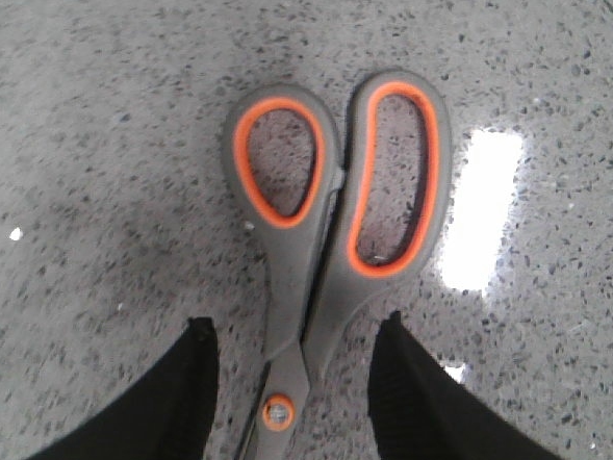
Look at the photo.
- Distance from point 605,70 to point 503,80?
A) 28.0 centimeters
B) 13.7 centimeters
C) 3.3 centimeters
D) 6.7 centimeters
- C) 3.3 centimeters
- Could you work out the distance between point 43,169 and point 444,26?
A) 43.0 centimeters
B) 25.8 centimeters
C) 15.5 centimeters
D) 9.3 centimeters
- C) 15.5 centimeters
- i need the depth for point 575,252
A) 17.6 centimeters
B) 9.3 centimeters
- A) 17.6 centimeters
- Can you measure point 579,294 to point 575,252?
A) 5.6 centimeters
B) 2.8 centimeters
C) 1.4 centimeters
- C) 1.4 centimeters
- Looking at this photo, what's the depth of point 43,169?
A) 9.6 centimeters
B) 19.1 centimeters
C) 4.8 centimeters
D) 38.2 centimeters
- B) 19.1 centimeters
